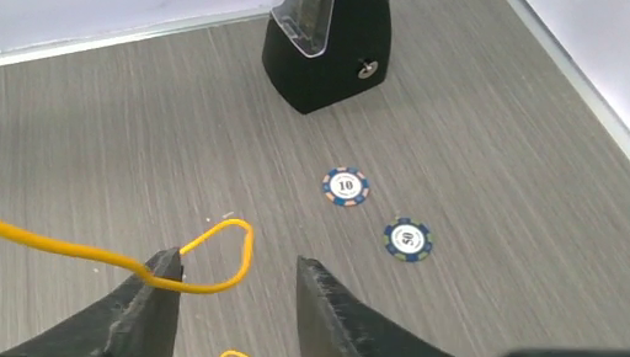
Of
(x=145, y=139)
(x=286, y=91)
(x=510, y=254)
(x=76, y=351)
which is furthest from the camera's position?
(x=286, y=91)

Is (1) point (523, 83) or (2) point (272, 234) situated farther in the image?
(1) point (523, 83)

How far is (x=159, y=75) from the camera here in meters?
0.544

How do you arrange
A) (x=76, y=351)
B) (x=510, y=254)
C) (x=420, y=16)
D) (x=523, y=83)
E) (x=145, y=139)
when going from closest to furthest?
(x=76, y=351), (x=510, y=254), (x=145, y=139), (x=523, y=83), (x=420, y=16)

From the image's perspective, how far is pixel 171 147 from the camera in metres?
0.493

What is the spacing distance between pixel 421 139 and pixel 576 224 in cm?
14.9

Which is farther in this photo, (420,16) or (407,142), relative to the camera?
(420,16)

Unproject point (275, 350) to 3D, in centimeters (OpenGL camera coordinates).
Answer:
(-3.0, -12.9, -39.3)

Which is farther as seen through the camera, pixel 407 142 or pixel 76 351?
pixel 407 142

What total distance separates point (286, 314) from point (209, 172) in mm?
150

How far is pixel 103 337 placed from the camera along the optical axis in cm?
8.2

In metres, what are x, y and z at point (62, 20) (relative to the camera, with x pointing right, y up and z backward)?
(-0.301, 0.189, -0.608)

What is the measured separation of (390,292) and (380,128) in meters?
0.168

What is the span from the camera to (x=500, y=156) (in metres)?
0.516

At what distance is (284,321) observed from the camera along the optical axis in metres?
0.406

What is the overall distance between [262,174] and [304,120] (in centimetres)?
7.6

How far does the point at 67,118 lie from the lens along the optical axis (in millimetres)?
503

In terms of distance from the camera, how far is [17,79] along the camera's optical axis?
52.8 centimetres

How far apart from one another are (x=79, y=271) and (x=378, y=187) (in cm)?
26.7

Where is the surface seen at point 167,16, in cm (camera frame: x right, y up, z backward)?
(-18.3, 20.1, -65.3)

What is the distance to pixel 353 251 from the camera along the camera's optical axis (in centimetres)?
44.6

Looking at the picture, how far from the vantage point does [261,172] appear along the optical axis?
1.587 ft

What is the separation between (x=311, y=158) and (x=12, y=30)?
1.309 feet
